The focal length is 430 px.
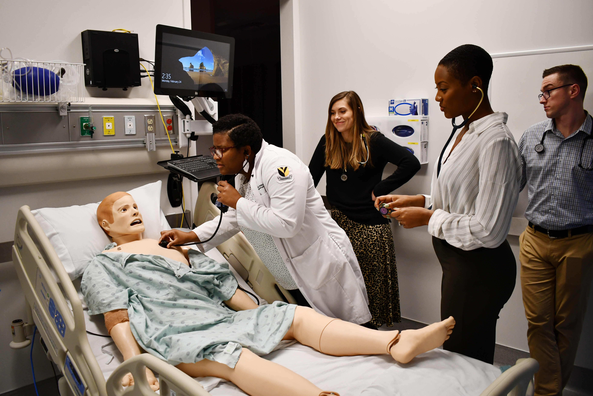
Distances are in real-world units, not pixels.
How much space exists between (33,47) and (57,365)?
1617mm

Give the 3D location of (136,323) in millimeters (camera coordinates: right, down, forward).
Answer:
(-621, 484, 1646)

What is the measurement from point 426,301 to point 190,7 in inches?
102

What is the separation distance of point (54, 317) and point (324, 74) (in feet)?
8.22

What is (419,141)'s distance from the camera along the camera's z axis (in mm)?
2770

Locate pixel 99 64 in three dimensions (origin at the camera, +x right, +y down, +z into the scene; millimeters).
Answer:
(-1103, -743, 2377)

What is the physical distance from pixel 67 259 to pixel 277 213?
3.56 ft

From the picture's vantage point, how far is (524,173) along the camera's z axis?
7.47 feet

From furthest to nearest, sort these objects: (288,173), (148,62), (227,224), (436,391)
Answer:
(148,62)
(227,224)
(288,173)
(436,391)

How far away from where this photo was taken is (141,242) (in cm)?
211

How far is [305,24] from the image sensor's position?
135 inches

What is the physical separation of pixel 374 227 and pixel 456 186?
1.25m

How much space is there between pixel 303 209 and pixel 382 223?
1.04m

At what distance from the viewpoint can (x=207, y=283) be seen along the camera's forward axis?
2.00 metres

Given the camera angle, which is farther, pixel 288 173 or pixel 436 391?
pixel 288 173

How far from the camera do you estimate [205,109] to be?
8.70 ft

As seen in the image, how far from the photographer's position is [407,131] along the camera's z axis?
111 inches

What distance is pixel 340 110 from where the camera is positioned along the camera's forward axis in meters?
2.71

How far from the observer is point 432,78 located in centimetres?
278

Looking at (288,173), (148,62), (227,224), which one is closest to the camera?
(288,173)

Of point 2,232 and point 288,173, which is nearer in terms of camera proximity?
point 288,173

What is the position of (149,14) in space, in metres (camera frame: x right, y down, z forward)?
(-0.92, -1.15, 2.67)
